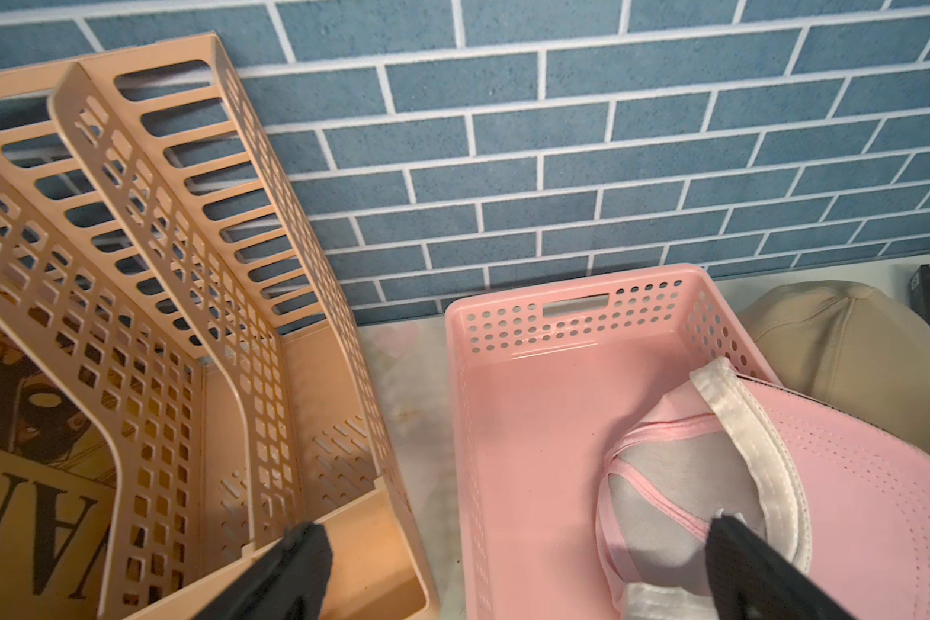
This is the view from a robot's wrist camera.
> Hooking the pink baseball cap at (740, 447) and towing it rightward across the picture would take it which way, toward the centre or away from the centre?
away from the centre
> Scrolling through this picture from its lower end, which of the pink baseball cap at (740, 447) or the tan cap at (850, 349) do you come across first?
the pink baseball cap
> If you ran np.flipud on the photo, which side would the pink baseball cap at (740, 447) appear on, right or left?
right
